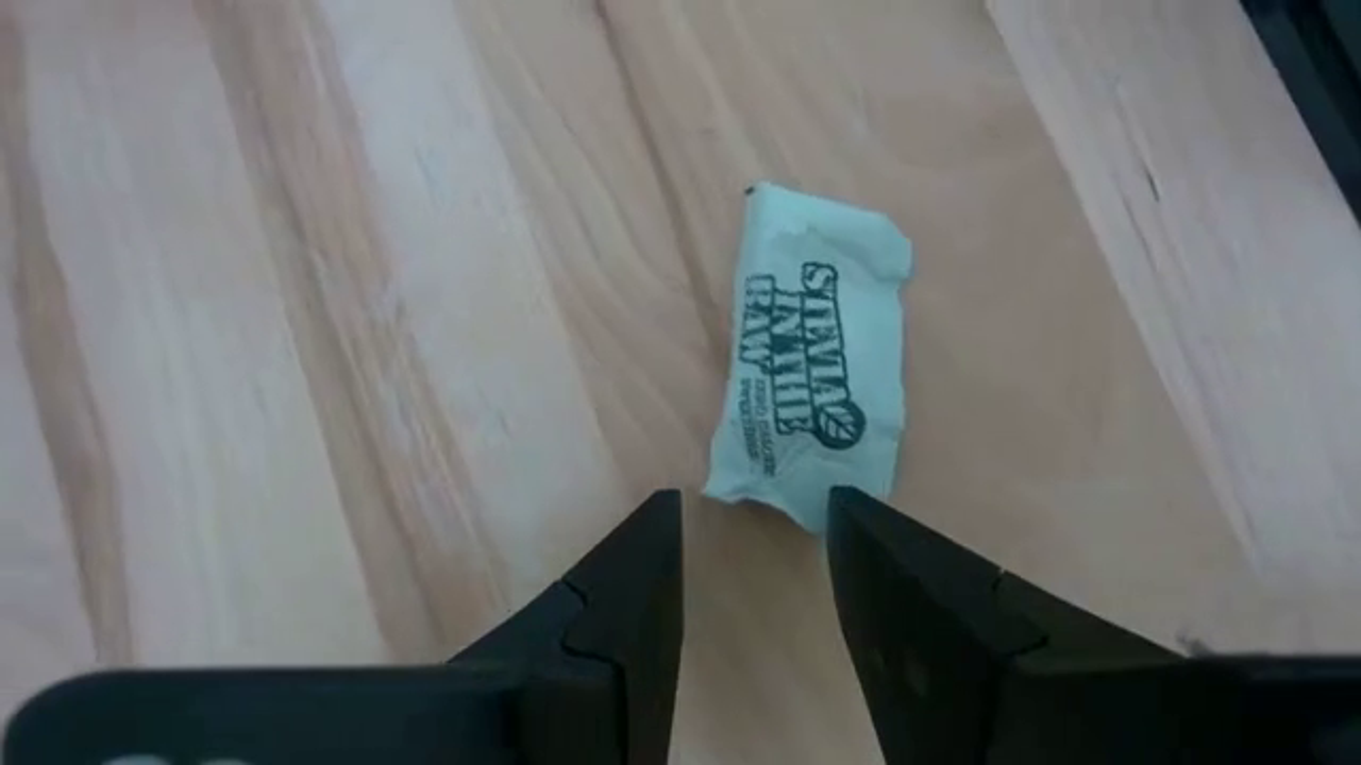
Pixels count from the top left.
Physically, the pale green Stevia sachet is about 58 millimetres in length.
The pale green Stevia sachet is approximately 30 millimetres in width.
The z-distance from the camera to the pale green Stevia sachet is 119 millimetres.
